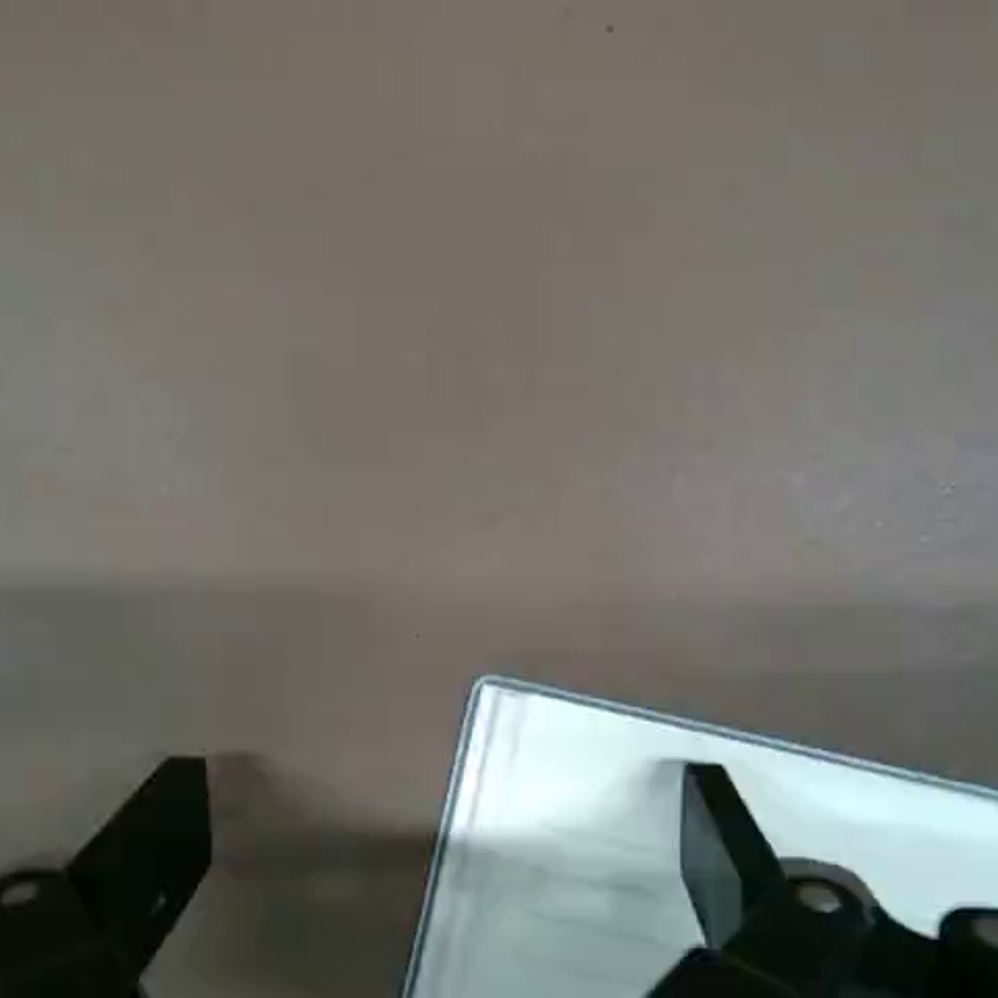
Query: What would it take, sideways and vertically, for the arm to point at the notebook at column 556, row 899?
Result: right: 2.0 centimetres / down: 1.7 centimetres
